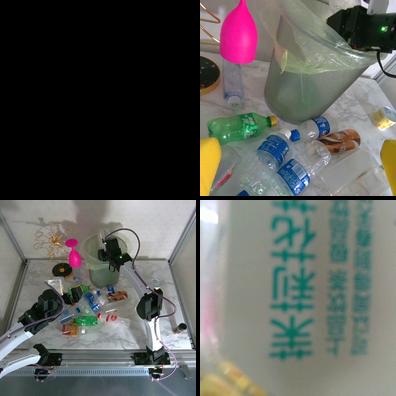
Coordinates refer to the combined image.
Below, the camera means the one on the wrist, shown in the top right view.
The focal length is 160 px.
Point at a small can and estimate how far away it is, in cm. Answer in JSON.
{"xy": [384, 117], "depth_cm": 58.4}
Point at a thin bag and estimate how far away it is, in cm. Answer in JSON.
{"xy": [312, 49], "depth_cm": 27.3}
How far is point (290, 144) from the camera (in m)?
0.433
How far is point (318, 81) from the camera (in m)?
0.345
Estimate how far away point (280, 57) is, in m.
0.341
